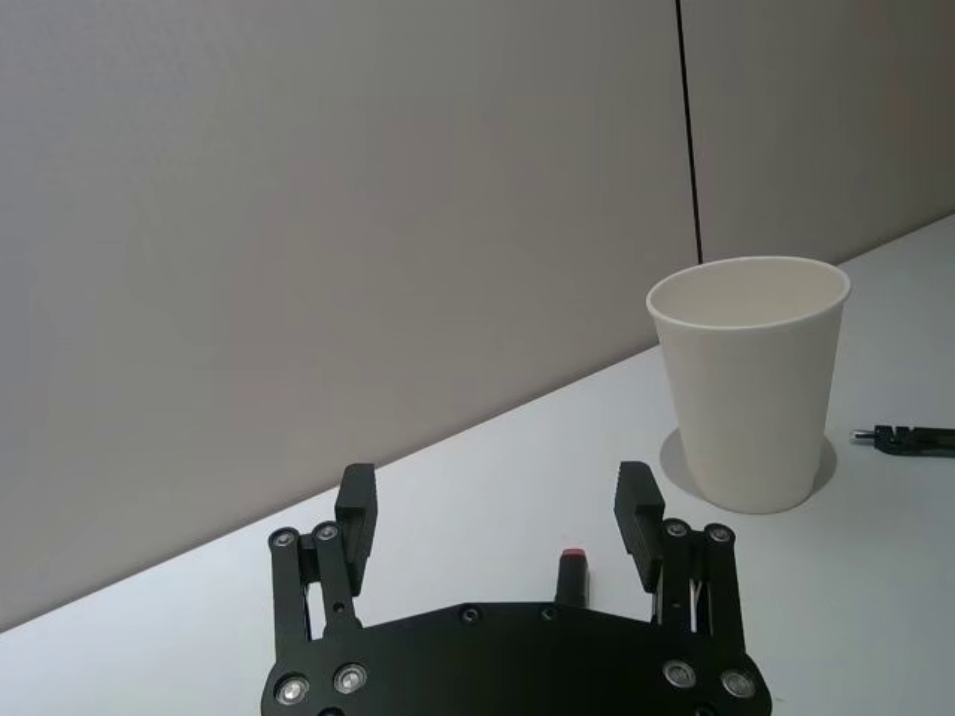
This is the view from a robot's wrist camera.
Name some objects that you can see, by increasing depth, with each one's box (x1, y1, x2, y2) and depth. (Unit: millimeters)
- white paper cup: [646, 257, 851, 513], 248 mm
- black pen: [852, 425, 955, 458], 312 mm

